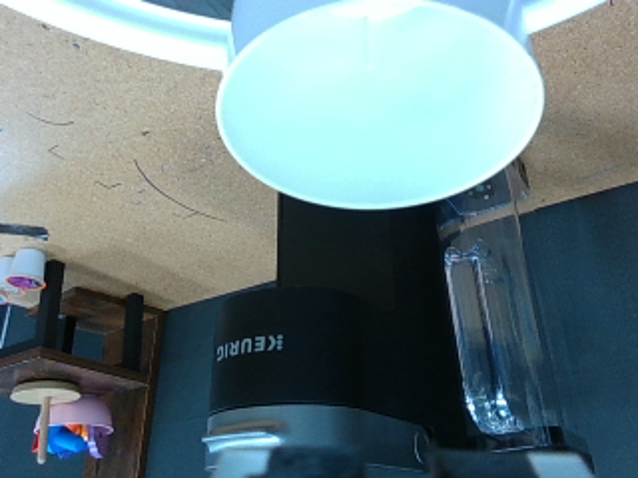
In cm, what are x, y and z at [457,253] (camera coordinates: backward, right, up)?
(-49.5, 10.4, -1.3)

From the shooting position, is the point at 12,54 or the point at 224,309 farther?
the point at 12,54

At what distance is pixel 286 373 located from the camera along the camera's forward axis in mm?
386

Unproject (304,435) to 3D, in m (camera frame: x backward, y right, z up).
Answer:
(-0.371, -0.015, -0.120)

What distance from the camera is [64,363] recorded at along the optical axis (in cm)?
81.9

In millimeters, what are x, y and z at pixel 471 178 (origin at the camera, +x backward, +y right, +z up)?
(-158, 37, 16)

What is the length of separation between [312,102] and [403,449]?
0.330m

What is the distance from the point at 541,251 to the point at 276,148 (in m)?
0.622

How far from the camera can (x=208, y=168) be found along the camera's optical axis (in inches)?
25.40

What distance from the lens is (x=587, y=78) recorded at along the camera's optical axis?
51.9 cm

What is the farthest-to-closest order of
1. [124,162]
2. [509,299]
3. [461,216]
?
[124,162] > [461,216] > [509,299]

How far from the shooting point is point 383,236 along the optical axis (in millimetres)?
503

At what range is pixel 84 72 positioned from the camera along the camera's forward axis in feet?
1.664

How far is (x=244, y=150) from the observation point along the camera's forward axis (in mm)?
150

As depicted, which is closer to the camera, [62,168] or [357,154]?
[357,154]

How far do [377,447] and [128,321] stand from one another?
2.198ft

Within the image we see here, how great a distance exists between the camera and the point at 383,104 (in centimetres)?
17.1

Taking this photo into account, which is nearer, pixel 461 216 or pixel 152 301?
pixel 461 216

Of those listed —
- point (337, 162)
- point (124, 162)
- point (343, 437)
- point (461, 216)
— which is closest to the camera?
point (337, 162)

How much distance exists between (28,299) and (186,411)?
1.029 ft

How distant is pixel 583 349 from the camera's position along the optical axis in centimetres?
66.2

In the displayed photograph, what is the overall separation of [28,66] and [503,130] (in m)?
0.467

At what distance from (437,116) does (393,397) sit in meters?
0.308
